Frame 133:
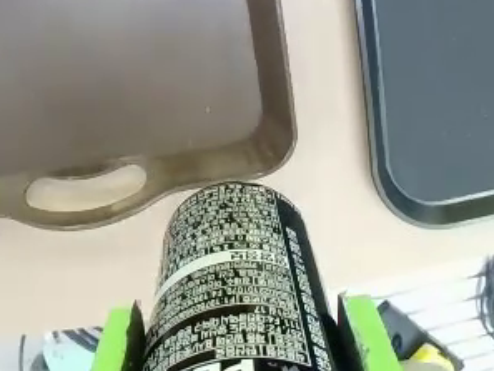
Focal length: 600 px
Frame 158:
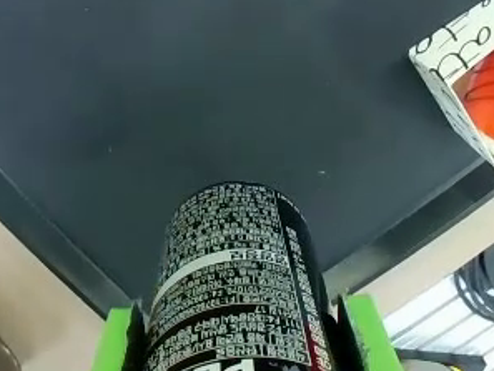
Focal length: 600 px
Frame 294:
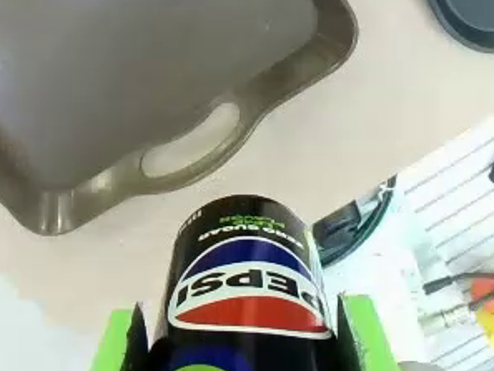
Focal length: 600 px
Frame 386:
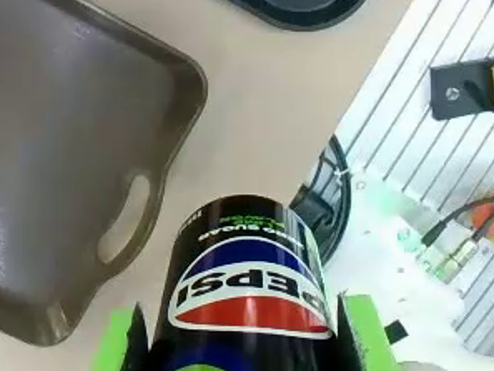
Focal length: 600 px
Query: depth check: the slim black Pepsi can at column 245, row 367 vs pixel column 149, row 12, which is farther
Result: Pixel column 149, row 12.
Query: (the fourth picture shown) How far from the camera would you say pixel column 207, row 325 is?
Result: About 0.131 m.
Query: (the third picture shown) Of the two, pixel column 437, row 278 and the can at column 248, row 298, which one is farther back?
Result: Pixel column 437, row 278.
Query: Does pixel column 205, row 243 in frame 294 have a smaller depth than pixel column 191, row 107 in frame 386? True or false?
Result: True.
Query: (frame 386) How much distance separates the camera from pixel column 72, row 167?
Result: About 0.461 m.
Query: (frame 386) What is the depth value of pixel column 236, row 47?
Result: About 0.446 m.
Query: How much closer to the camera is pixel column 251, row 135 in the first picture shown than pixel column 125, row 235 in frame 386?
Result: 0.091 m.
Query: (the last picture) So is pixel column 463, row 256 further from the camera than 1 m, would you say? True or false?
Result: False.
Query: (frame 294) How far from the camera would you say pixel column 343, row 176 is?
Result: About 0.457 m.
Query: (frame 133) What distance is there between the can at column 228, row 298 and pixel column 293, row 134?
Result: About 0.247 m.
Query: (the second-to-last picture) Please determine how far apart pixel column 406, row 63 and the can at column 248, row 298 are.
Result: About 0.314 m.
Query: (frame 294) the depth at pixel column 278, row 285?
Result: About 0.150 m.
